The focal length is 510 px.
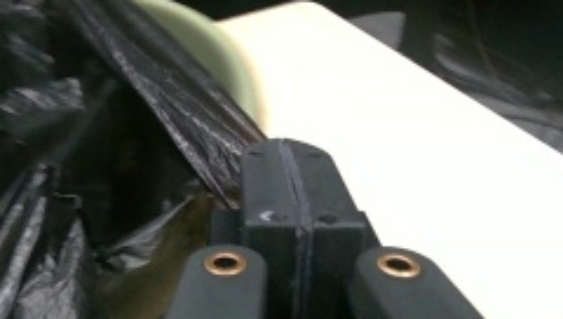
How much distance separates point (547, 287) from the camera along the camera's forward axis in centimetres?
36.2

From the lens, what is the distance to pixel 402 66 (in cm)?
57.5

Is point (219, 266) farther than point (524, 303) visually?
No

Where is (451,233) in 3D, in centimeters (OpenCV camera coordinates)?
(12.5, 5.5, 39.5)

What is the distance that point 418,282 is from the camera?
0.07m

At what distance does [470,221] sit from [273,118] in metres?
0.20

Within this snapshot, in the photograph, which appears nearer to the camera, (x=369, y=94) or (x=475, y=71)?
(x=369, y=94)

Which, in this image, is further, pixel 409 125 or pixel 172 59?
pixel 409 125

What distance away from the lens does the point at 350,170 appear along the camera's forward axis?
17.50 inches

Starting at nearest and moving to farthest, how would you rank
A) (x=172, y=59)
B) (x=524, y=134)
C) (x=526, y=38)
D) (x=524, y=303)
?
(x=172, y=59), (x=524, y=303), (x=524, y=134), (x=526, y=38)

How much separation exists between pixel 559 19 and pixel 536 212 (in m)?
1.29

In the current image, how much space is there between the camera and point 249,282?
6.9cm

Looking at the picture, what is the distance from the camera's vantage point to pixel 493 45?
163.5 cm

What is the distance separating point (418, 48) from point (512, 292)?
1430 millimetres

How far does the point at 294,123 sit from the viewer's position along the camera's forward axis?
0.49 m

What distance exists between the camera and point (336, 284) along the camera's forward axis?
82 mm

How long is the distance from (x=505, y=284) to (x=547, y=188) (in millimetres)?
114

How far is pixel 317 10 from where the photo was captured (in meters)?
0.68

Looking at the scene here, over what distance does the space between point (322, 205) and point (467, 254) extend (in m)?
0.32

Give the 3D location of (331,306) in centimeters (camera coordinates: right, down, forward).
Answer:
(0.8, 2.3, 8.3)

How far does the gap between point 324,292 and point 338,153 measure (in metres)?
0.38

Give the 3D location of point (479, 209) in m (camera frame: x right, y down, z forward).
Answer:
(0.152, 0.039, 0.414)

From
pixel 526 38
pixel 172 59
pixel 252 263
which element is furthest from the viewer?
pixel 526 38
